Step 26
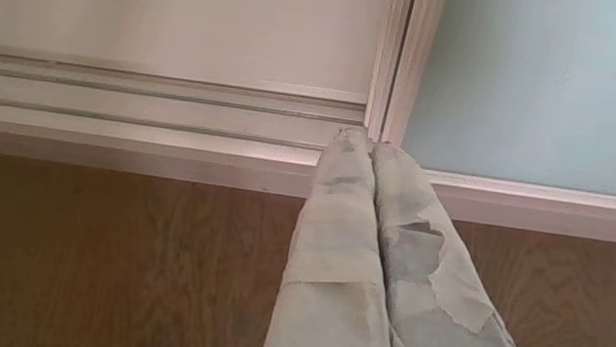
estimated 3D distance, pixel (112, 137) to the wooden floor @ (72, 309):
19 cm.
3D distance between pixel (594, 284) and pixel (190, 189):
48 cm.
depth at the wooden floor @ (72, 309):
66 cm.
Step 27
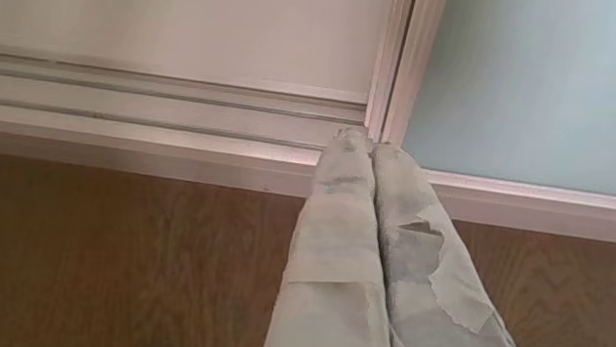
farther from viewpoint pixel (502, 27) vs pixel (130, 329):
Pixel (130, 329).
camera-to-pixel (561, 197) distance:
67 cm.
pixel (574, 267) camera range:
72 cm.
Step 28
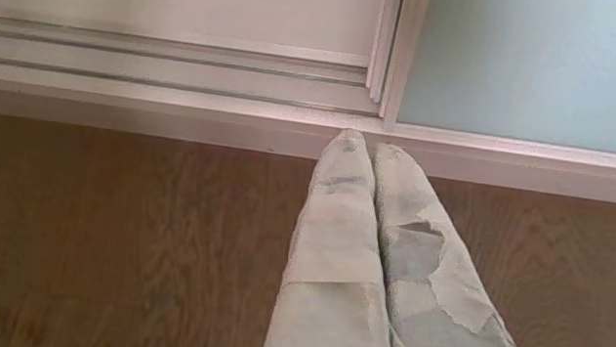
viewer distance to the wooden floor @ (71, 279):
68 cm.
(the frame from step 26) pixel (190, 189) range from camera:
73 cm.
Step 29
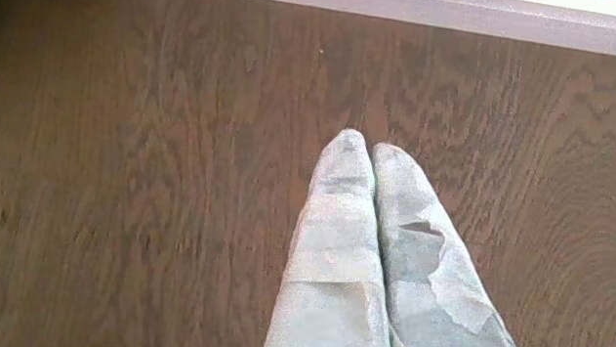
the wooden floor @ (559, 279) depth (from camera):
60 cm.
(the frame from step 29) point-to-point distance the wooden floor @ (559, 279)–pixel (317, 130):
28 cm.
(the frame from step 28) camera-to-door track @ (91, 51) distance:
73 cm.
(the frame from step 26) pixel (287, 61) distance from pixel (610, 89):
35 cm.
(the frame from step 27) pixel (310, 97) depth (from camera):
72 cm.
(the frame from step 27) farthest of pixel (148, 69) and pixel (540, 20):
Pixel (148, 69).
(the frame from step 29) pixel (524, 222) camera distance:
61 cm.
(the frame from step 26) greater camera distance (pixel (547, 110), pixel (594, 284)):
Pixel (594, 284).
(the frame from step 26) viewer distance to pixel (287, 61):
73 cm.
